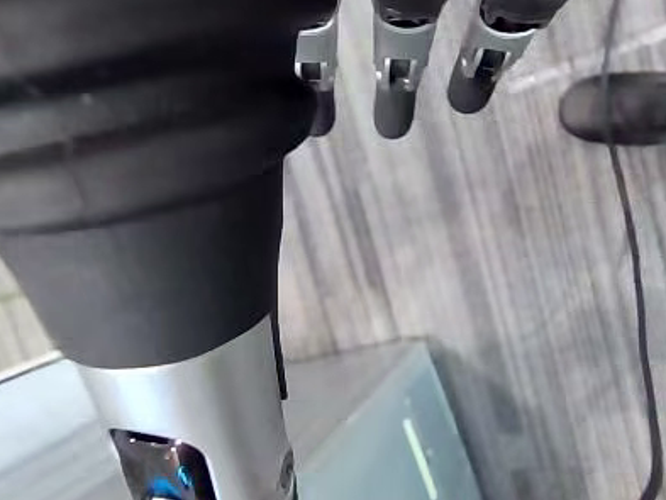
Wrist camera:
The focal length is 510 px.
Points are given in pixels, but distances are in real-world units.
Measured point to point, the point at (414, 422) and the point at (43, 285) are 0.537 m apart.
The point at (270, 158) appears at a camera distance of 0.058 m.
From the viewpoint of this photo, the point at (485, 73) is 0.155 m away.
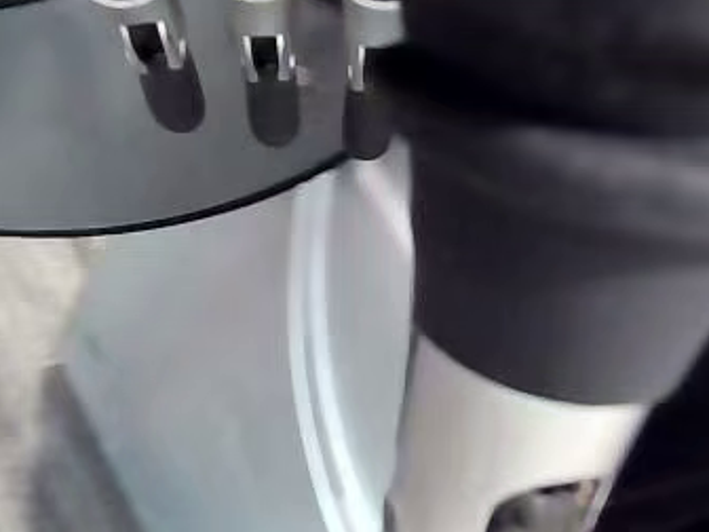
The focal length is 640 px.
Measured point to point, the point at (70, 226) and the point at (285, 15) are 0.071 m apart.
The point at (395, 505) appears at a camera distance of 0.074 m.
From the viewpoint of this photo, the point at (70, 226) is 0.139 m away.
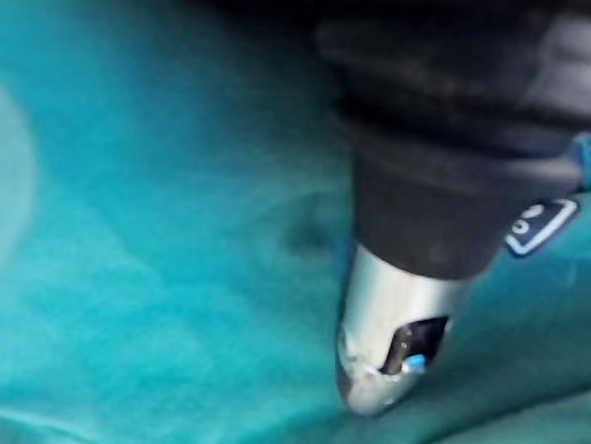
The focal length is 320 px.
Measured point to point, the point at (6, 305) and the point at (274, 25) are 0.095 m apart.
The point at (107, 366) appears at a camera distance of 0.085 m.
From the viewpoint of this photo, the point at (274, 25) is 0.082 m away.
